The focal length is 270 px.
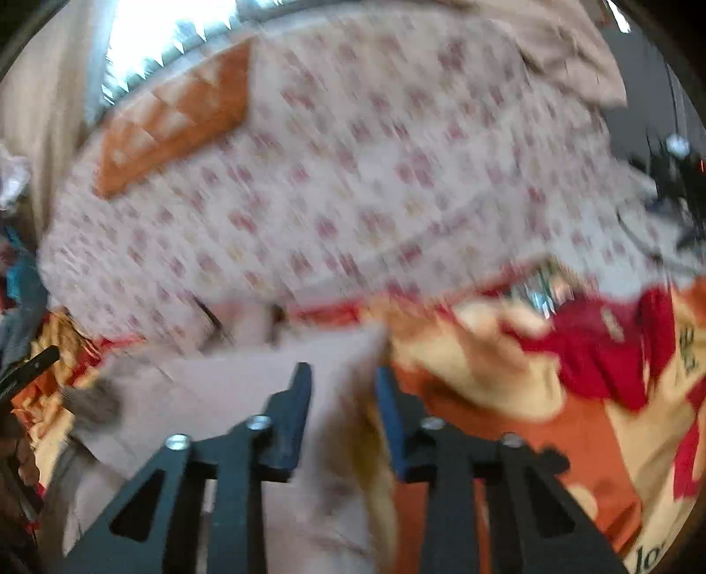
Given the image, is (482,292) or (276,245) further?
(276,245)

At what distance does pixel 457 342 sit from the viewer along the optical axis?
0.722 feet

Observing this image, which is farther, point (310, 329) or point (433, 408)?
point (310, 329)

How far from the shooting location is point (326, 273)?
361 mm

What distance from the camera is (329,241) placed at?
358 millimetres

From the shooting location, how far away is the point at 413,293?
1.183ft

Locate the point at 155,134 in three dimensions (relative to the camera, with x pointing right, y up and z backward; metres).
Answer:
(-0.343, 0.309, -0.340)

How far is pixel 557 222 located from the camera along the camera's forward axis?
292 mm

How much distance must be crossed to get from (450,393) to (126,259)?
0.59m

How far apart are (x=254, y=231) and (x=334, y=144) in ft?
0.59

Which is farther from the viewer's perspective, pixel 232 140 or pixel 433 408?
pixel 232 140

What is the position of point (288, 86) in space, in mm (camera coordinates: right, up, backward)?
(-83, 339, -321)

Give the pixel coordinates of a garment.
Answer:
[230,380]

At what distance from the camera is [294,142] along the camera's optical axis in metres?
0.36

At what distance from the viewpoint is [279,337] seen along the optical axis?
31.8 centimetres

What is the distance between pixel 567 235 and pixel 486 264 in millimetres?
136

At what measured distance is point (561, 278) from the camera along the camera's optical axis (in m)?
0.24

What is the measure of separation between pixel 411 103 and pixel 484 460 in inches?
17.57
